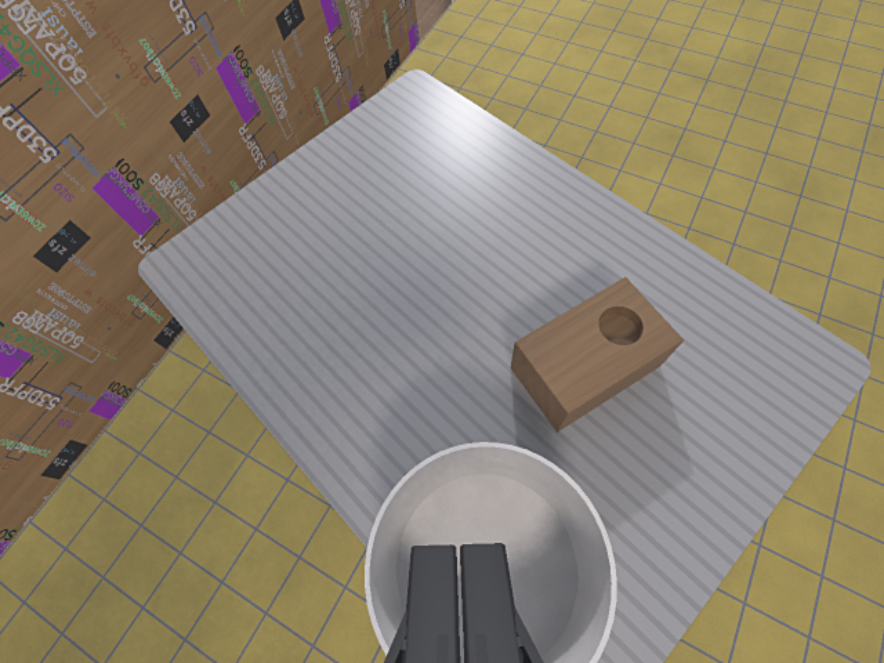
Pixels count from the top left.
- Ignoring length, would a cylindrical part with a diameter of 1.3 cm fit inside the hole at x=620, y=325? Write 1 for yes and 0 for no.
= 1
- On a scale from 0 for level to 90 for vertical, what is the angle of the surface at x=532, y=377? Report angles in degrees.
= 89
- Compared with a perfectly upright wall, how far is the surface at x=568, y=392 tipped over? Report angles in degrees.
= 90
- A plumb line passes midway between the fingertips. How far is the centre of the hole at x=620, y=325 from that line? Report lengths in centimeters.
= 15.9
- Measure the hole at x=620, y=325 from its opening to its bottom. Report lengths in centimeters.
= 1.1
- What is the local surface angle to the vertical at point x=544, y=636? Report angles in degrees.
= 90
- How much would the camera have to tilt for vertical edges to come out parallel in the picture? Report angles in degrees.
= 64
